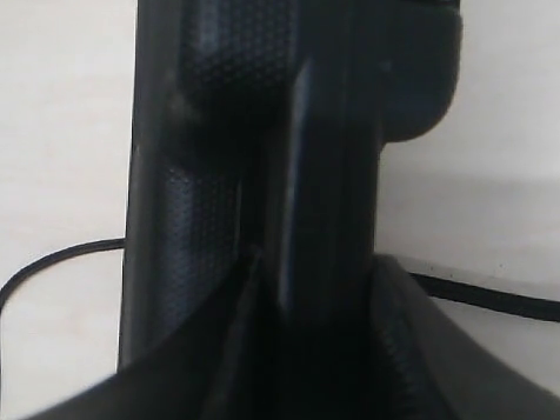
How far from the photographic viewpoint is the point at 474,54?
0.832 feet

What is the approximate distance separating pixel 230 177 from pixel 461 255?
16.5 centimetres

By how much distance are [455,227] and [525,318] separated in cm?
4.6

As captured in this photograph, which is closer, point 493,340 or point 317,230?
point 317,230

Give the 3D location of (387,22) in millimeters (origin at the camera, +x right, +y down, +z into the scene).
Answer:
(20, -34, 103)

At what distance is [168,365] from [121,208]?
0.943ft

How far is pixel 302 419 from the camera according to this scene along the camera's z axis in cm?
10.2

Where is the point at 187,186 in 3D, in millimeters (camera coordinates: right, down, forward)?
(-20, -5, 124)

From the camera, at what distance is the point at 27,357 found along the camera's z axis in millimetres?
394

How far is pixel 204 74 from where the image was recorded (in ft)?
0.320

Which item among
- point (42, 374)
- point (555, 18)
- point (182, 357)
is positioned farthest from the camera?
point (42, 374)

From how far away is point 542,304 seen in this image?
0.789 feet

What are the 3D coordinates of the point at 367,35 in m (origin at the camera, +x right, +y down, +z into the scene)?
(0.016, -0.031, 0.101)

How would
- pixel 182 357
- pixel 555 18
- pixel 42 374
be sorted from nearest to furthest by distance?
1. pixel 182 357
2. pixel 555 18
3. pixel 42 374

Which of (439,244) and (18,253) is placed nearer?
(439,244)

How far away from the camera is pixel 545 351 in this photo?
0.242 meters

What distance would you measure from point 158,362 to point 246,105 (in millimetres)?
45

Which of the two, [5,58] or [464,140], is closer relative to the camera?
[464,140]

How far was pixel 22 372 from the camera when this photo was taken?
0.396 meters

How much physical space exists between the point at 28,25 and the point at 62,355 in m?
0.220

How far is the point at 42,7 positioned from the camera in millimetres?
389

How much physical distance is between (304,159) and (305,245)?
1.5 cm

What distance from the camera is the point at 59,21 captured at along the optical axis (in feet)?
1.251
